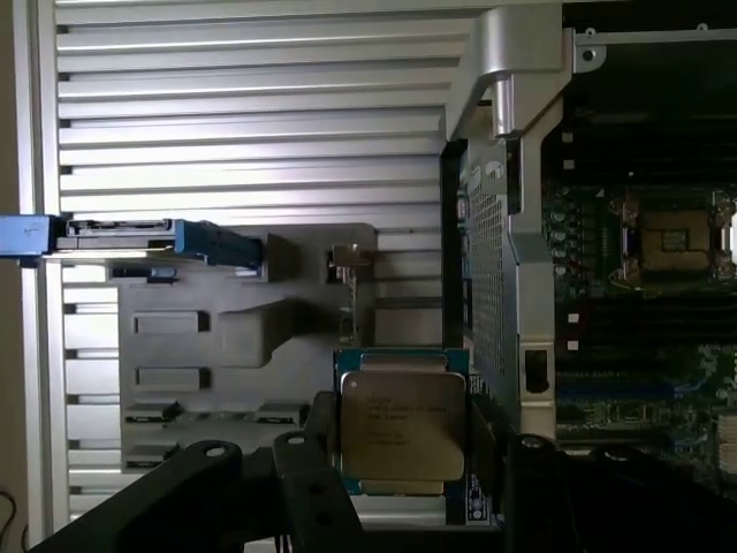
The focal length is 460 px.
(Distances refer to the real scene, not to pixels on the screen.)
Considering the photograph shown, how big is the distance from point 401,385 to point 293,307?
0.245 meters

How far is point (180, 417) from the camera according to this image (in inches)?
14.53

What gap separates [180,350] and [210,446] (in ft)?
0.979

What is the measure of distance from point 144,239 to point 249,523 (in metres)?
0.172

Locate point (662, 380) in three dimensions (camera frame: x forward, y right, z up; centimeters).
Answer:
(35.3, 23.2, -7.8)

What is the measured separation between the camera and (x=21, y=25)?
0.384 meters

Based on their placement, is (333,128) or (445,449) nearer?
(445,449)

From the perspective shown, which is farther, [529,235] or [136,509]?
[529,235]

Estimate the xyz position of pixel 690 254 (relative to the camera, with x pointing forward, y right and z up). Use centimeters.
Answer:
(34.6, 24.9, 2.1)

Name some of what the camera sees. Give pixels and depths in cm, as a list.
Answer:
- socket [673,239]: 34.7 cm
- cpu [402,421]: 13.5 cm

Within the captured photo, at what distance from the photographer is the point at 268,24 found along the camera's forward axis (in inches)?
14.86

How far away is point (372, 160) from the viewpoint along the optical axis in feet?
1.234

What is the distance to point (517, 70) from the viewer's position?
0.206m

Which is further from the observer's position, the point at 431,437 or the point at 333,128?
the point at 333,128

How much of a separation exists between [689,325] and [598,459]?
1.062 ft

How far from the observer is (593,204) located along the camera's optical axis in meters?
0.349

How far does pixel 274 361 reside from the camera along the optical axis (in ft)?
1.227

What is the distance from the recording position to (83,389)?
389mm
